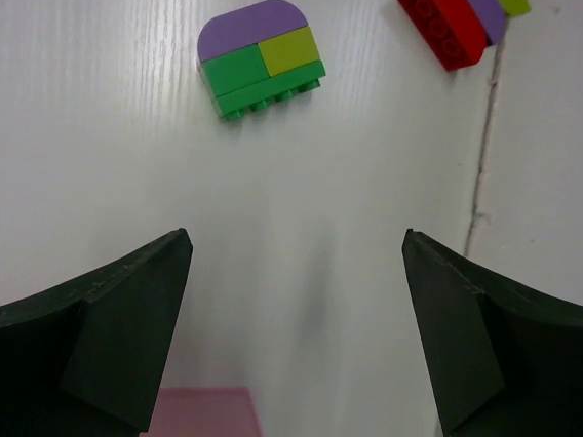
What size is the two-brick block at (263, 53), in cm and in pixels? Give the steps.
Physical size: about 6.3 cm
Endpoints: (204, 76), (311, 36)
Size in pixels = sqrt((311 - 204)^2 + (76 - 36)^2) = 114 px
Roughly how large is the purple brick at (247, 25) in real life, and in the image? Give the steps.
Physical size: about 5.7 cm
Endpoints: (198, 43), (297, 8)
Size in pixels = sqrt((297 - 198)^2 + (43 - 8)^2) = 105 px
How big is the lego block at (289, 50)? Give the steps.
Physical size: about 3.1 cm
Endpoints: (263, 60), (315, 42)
Size in pixels = sqrt((315 - 263)^2 + (60 - 42)^2) = 55 px
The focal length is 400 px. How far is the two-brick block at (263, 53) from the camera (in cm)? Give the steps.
Distance = focal length * physical size / size in pixels = 400 * 6.3 / 114 = 22.1 cm
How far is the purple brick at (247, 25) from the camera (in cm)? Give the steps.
Distance = focal length * physical size / size in pixels = 400 * 5.7 / 105 = 21.7 cm
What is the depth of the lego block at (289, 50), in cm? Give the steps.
Distance = focal length * physical size / size in pixels = 400 * 3.1 / 55 = 22.5 cm
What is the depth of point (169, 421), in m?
0.23
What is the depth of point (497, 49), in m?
0.30
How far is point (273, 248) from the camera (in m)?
0.26
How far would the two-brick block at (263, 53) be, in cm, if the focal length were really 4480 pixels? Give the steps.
Distance = focal length * physical size / size in pixels = 4480 * 6.3 / 114 = 247.6 cm
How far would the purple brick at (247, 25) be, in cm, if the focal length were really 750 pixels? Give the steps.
Distance = focal length * physical size / size in pixels = 750 * 5.7 / 105 = 40.7 cm
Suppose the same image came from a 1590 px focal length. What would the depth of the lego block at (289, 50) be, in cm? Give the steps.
Distance = focal length * physical size / size in pixels = 1590 * 3.1 / 55 = 89.6 cm
